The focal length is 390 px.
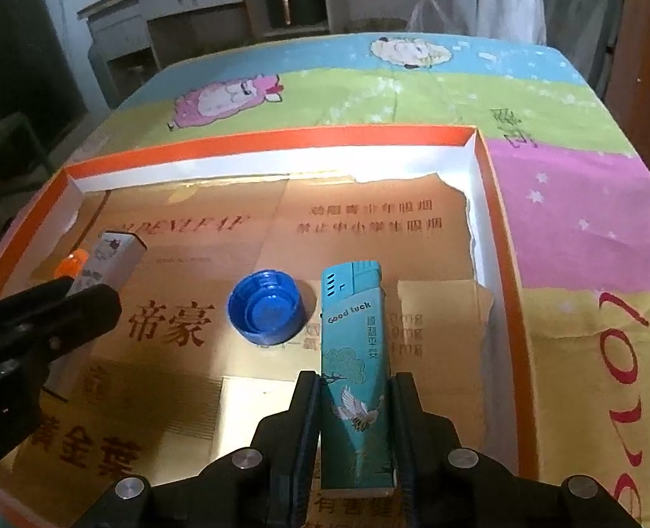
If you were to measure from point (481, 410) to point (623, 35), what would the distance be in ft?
3.227

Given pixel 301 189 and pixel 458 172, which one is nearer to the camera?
pixel 458 172

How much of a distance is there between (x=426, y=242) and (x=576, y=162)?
5.53 inches

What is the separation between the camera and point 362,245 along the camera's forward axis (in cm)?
18.7

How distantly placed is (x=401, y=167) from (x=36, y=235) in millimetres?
257

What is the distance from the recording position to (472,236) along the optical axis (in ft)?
0.583

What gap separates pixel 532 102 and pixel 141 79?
1.969 meters

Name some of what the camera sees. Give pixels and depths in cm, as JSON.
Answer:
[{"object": "teal lighter", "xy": [355, 374], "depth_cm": 11.9}]

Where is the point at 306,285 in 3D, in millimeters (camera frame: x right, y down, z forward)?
(-8, 10, 176)

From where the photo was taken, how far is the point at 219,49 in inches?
64.93

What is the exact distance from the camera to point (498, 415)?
0.400 feet

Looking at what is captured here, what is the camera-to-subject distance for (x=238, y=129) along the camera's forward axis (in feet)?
0.981

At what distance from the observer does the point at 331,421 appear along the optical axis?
0.363 ft

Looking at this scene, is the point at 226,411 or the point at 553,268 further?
the point at 553,268

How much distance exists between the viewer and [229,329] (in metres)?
0.168

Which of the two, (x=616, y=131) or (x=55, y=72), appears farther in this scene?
(x=55, y=72)

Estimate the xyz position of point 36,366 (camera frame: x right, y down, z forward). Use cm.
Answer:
(-8.9, 3.0, 9.3)

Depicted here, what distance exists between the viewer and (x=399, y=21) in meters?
1.568
